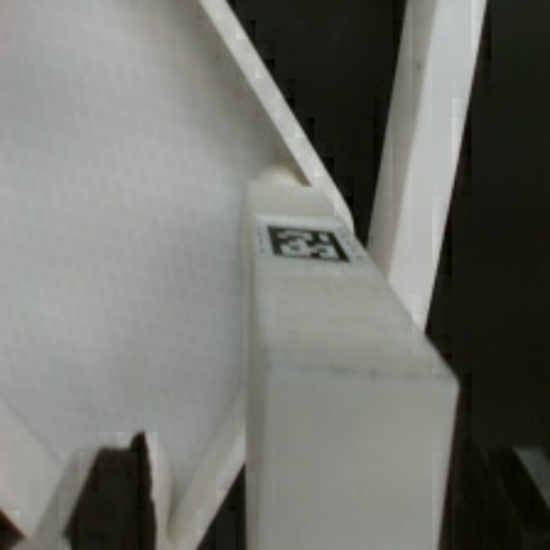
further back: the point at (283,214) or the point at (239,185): The point at (239,185)
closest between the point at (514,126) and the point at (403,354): The point at (403,354)
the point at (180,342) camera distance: 19.1cm
